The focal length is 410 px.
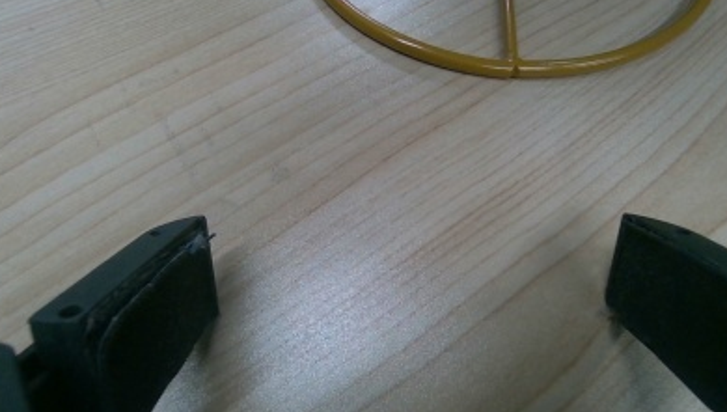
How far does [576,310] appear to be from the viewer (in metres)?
0.131

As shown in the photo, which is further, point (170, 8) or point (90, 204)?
point (170, 8)

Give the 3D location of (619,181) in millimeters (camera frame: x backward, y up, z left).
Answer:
(-152, 9, -98)

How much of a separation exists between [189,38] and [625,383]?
21.8 cm

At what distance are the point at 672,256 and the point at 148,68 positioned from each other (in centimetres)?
20.0

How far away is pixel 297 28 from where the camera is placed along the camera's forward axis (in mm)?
189

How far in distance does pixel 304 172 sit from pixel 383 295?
2.18 inches

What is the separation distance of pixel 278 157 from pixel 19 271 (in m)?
0.097

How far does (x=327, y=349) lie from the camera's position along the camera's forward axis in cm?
12.7

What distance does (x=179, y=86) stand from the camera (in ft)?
0.572

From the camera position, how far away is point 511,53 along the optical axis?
0.572 feet

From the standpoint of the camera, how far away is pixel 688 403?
9.4cm

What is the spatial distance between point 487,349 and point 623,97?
0.404 feet

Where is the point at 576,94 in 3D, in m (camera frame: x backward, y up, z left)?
(-0.170, 0.048, -0.091)

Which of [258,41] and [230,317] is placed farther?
[258,41]

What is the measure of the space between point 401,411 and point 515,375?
0.120 feet

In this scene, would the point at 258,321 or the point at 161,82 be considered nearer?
the point at 258,321

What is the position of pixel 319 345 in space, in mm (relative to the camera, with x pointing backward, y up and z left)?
(-128, -44, 14)

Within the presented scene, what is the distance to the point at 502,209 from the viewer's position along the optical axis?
14.8cm

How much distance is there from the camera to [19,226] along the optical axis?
0.147m

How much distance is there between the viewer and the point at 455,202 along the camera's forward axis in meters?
0.149
